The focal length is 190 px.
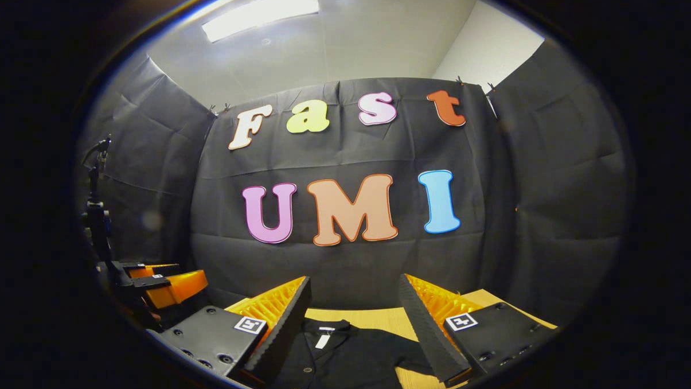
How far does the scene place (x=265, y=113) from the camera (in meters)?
0.999

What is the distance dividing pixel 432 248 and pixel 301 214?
577 millimetres

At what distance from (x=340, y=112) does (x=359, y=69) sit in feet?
4.540

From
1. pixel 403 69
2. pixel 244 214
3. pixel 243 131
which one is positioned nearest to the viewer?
pixel 244 214

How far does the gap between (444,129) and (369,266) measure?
2.679ft

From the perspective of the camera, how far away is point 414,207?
74.0cm

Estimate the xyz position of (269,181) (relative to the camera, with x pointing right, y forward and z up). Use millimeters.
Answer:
(-366, 861, 77)

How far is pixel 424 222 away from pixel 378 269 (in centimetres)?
28.8

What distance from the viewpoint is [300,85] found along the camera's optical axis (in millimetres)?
1924

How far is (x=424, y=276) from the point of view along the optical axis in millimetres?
664

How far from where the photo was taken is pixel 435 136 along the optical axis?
80.9 cm

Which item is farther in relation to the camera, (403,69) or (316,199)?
(403,69)

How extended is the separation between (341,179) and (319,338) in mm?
697

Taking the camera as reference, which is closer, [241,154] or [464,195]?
[464,195]

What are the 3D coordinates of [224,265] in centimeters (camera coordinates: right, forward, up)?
(-66.0, 79.7, -42.0)

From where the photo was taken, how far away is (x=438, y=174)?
75.3 centimetres

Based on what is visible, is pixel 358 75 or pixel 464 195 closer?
pixel 464 195

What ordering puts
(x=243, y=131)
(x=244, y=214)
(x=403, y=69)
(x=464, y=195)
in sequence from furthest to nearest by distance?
1. (x=403, y=69)
2. (x=243, y=131)
3. (x=244, y=214)
4. (x=464, y=195)

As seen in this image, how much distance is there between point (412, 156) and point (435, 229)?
37.4 cm

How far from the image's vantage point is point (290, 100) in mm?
997

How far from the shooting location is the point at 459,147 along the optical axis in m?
0.785

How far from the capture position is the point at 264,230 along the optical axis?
0.804m

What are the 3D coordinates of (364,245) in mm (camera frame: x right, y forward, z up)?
(79, 733, -229)
